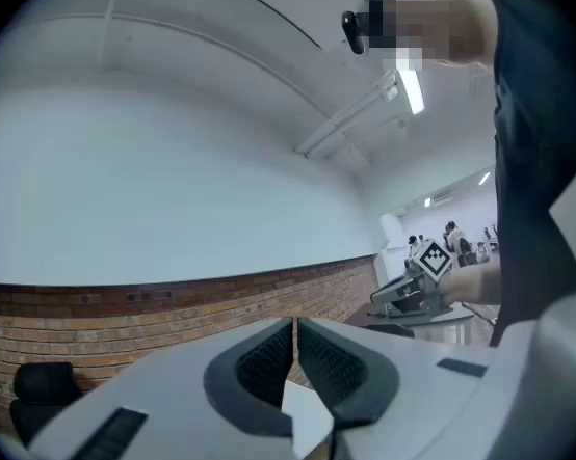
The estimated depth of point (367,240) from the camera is 239.8 cm.
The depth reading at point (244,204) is 103.4 cm.
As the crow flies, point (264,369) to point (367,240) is 267.5 cm.
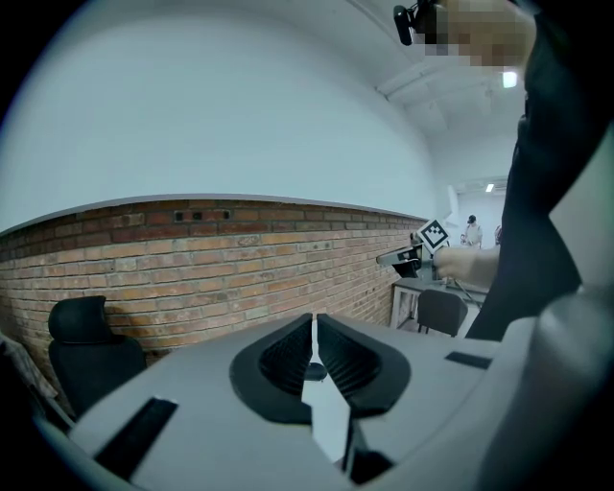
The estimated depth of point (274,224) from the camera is 68.6 cm.
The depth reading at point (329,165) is 66.7 cm.
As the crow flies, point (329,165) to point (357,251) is 61.6 cm.
